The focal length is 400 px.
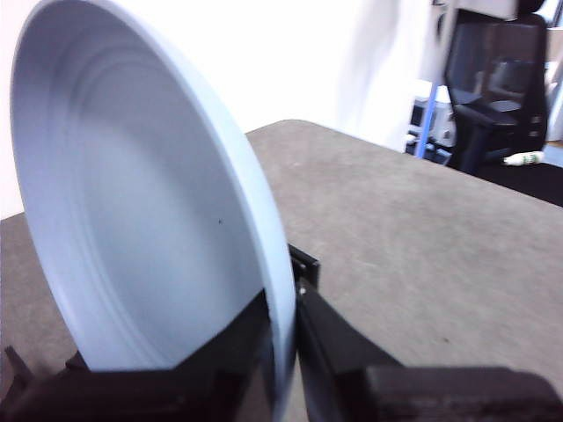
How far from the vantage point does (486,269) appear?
1.648 feet

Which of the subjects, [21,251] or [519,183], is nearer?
[21,251]

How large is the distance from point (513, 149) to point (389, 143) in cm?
52.6

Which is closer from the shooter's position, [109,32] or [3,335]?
[109,32]

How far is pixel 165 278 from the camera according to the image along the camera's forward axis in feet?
0.612

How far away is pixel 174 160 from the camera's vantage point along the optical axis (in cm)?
16.1

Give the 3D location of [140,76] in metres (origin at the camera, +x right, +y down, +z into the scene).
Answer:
(-0.055, -0.051, 0.150)

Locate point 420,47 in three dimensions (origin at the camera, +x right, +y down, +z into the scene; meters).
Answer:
(0.442, -0.548, 1.336)

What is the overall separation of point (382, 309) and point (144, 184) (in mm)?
334

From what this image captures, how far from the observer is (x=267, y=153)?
773 millimetres

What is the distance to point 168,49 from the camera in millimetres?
100

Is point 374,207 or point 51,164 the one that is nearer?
point 51,164

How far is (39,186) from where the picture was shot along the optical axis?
20.2 cm

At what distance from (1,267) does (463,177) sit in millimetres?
707

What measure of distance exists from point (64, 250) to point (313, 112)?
0.882m

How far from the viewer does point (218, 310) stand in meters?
0.170

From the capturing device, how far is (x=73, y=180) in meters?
0.202

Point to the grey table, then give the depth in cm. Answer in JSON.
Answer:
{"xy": [422, 229], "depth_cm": 57.2}
